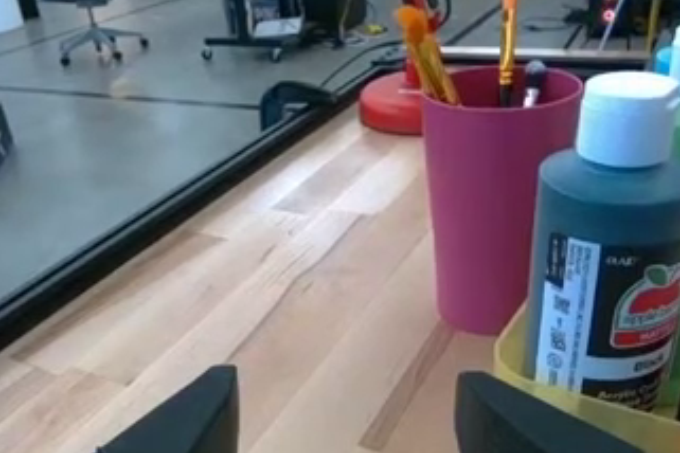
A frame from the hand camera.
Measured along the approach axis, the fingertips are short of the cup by 22 cm.
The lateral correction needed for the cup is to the right.
